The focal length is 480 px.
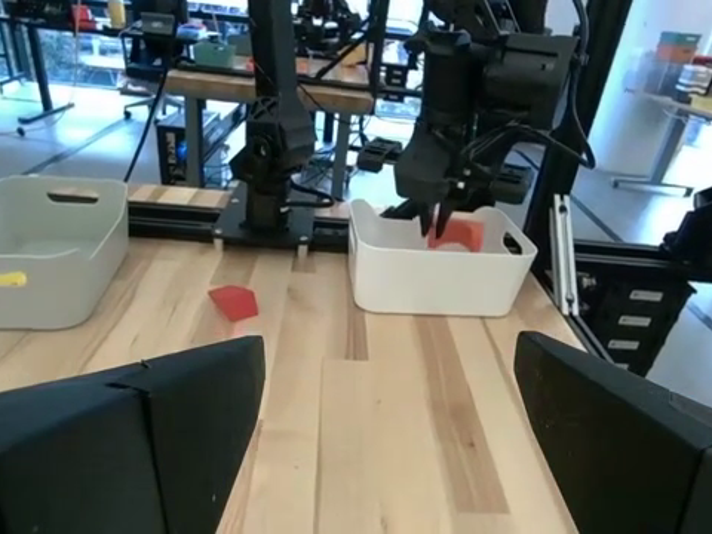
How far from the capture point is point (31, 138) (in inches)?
137.86

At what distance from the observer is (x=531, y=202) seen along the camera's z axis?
64.4cm

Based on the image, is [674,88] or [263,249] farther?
[674,88]

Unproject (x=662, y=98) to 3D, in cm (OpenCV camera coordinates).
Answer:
(208.7, -114.7, 329.8)

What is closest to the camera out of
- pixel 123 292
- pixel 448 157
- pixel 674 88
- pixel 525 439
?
pixel 525 439

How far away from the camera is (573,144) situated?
0.59 metres

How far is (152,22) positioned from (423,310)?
3.60 meters

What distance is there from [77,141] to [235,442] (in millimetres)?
4150

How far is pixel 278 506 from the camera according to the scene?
0.32 meters

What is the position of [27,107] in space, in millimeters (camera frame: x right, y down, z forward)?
(-2820, -1369, 4038)

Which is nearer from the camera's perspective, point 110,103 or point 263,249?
point 263,249

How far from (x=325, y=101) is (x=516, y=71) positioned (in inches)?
59.79

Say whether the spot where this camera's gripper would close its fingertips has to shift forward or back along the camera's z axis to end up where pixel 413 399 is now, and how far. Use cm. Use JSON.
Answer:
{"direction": "forward", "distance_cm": 30.8}

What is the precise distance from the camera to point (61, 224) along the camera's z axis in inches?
22.55

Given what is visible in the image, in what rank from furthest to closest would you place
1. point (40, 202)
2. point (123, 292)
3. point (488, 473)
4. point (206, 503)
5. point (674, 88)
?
point (674, 88) → point (40, 202) → point (123, 292) → point (488, 473) → point (206, 503)

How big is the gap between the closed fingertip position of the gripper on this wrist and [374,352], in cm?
36.6

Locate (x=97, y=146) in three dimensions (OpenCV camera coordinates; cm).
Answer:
(-188.8, -88.1, 345.2)

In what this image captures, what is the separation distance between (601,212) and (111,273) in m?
3.39

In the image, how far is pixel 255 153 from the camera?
1.899 ft

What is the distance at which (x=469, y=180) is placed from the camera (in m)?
0.48

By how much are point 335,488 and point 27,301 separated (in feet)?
1.04

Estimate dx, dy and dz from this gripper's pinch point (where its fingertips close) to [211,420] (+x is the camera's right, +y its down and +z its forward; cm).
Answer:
(-3.1, 0.4, -3.4)

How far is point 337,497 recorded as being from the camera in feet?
1.07

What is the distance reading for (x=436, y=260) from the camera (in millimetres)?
499

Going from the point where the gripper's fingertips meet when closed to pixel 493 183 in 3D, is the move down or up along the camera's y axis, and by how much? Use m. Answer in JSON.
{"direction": "up", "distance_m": 0.103}

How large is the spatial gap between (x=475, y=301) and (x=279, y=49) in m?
0.36

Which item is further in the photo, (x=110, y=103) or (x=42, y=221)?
(x=110, y=103)
